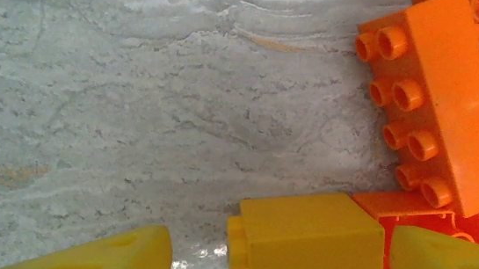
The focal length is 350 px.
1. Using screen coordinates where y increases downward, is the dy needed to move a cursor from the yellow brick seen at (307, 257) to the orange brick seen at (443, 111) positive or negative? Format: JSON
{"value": "negative"}
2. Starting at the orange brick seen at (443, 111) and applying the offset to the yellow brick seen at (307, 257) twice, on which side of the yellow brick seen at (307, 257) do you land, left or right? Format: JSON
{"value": "left"}
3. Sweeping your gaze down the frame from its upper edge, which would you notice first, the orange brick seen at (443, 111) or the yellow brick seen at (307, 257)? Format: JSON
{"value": "the orange brick"}
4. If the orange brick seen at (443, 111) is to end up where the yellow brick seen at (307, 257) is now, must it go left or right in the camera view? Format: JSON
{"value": "left"}
